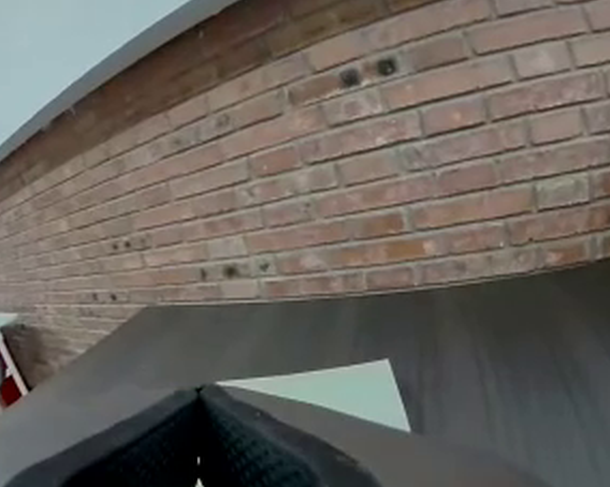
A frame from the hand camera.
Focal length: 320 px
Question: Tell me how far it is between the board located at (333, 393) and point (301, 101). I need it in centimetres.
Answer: My estimate is 53.2 centimetres.

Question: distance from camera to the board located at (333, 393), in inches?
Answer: 15.9 inches from the camera.

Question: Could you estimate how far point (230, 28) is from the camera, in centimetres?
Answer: 61.4 centimetres.

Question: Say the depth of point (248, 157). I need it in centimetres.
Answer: Roughly 70.8 centimetres.

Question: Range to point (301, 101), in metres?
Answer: 0.642 metres, roughly.

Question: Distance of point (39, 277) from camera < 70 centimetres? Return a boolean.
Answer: false

